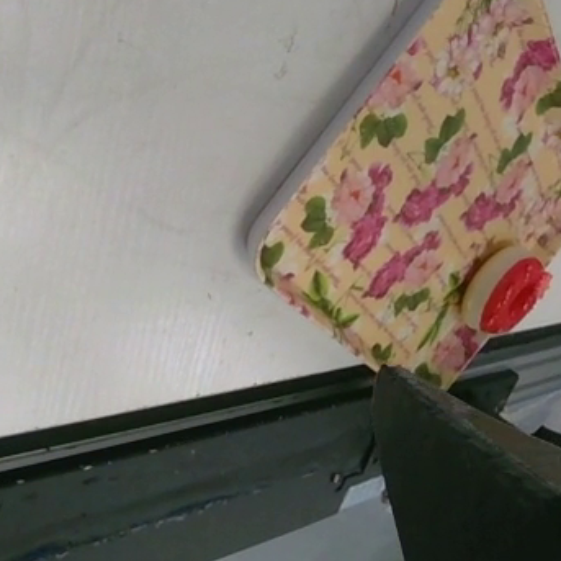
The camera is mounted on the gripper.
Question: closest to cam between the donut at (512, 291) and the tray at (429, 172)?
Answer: I'd say the tray.

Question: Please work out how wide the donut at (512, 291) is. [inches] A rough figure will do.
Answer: Best guess: 3 in.

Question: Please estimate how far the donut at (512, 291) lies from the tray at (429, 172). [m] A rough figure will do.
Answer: Close to 0.14 m.

